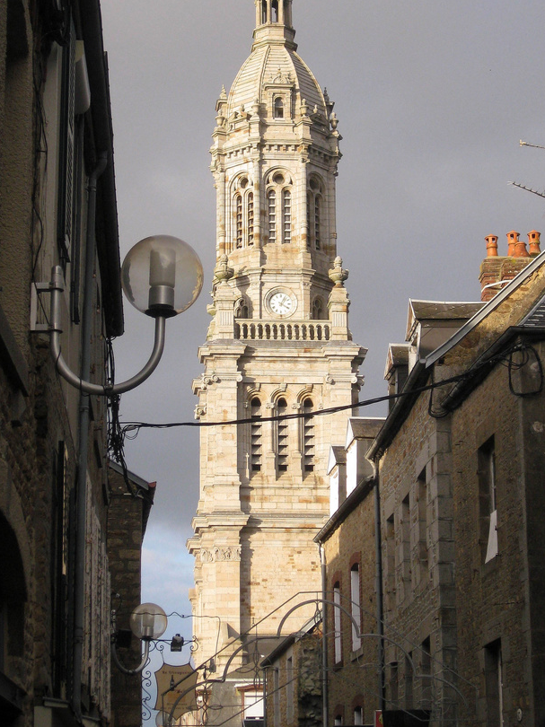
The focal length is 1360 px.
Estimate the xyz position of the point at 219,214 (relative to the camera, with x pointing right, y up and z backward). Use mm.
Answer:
(-3026, 8538, -77894)

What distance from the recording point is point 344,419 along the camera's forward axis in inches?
2769

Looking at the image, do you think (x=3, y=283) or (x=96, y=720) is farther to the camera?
(x=96, y=720)

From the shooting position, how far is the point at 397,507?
22.6 meters

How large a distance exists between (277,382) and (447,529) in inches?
1993

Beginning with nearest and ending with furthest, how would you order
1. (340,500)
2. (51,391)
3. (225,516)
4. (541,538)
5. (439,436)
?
1. (51,391)
2. (541,538)
3. (439,436)
4. (340,500)
5. (225,516)

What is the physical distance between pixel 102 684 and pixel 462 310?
365 inches

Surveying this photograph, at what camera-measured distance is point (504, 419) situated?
54.2 ft

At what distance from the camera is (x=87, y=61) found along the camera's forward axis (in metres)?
12.5

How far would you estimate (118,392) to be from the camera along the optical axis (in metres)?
7.30

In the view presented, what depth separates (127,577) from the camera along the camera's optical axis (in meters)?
25.8

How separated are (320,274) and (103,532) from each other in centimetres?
5792

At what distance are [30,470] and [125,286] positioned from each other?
6.71ft

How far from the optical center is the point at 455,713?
1817 cm

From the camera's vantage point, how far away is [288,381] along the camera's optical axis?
229 ft

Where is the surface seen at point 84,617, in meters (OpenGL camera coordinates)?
(-1.73, -2.34, -12.50)

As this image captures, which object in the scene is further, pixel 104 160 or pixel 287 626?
pixel 287 626

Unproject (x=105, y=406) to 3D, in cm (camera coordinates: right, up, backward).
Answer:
(-227, -58, -1852)

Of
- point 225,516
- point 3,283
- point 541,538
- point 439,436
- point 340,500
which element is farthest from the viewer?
point 225,516

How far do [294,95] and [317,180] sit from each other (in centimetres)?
535

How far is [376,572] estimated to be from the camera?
24300 mm

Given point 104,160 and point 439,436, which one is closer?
point 104,160

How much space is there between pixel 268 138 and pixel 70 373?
236 feet
